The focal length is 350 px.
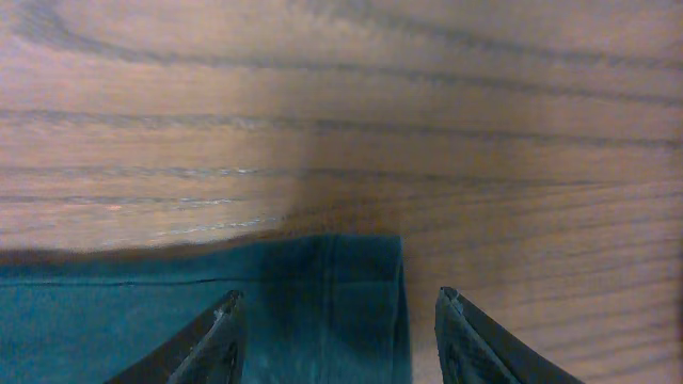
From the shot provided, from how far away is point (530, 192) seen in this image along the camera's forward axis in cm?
11.4

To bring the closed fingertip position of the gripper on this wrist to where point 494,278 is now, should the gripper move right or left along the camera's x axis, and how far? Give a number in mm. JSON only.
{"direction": "right", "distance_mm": 52}

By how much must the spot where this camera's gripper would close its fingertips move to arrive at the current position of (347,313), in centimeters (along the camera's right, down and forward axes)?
(0.3, 0.5, 1.7)

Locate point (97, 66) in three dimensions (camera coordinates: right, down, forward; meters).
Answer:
(-0.083, -0.043, 0.118)

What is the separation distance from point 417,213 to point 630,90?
8.3 cm

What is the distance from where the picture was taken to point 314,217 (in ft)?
0.376

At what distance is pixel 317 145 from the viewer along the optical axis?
0.380ft

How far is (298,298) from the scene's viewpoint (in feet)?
0.369

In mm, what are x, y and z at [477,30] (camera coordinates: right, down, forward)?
(47, -54, 116)

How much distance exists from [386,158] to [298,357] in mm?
71

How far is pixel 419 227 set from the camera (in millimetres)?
114

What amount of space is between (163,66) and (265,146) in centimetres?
4.5

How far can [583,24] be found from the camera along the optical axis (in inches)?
4.56

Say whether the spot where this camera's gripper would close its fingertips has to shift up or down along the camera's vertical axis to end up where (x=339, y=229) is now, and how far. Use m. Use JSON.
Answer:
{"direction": "up", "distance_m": 0.022}

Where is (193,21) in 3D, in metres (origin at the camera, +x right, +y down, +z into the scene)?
(-0.050, -0.058, 0.118)

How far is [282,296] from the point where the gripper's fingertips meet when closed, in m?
0.025

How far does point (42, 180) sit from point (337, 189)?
0.101m

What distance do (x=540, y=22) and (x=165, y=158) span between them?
13.5 centimetres

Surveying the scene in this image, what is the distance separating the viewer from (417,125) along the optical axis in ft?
0.379

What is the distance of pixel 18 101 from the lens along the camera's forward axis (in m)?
0.118

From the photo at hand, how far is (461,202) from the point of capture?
0.114 meters

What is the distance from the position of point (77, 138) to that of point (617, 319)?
0.625ft
